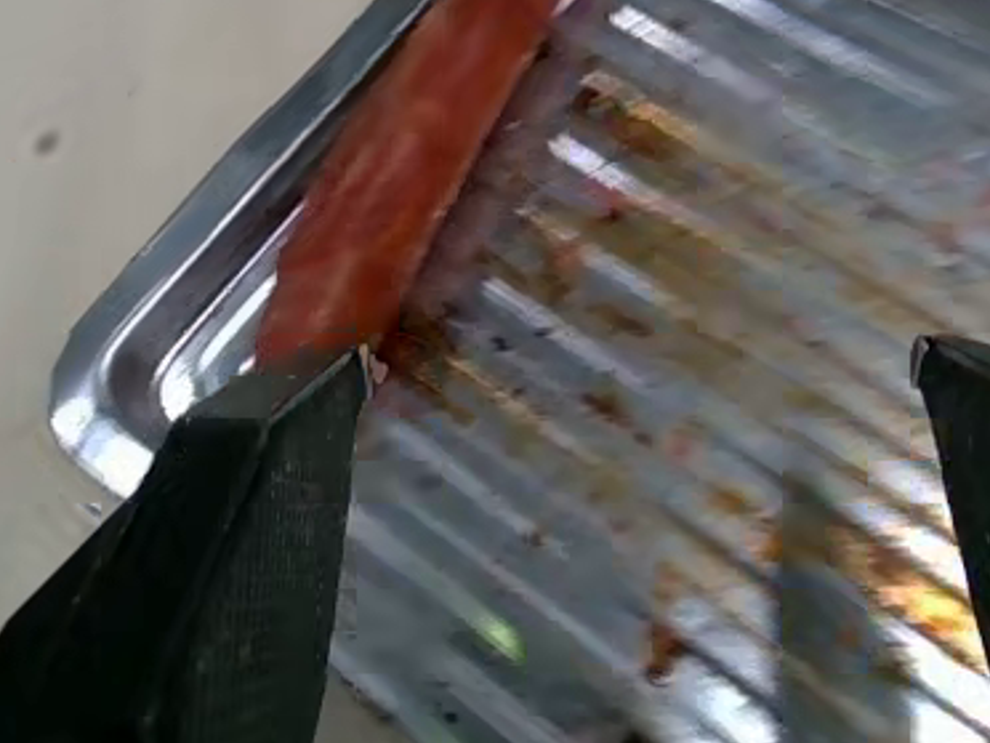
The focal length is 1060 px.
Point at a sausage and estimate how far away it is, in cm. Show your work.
Position in the image: (389, 177)
Endpoints: (361, 99), (476, 161)
Size in pixels = sqrt((476 - 361)^2 + (161 - 99)^2) = 131 px
Physical size ≈ 1.8 cm
Depth = focal length * physical size / size in pixels = 1060 * 1.8 / 131 = 14.6 cm
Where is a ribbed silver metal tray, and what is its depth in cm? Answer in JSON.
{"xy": [656, 597], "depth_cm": 12.7}
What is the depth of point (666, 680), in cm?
12.3
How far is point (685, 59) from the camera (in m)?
0.162
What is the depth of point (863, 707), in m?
0.119
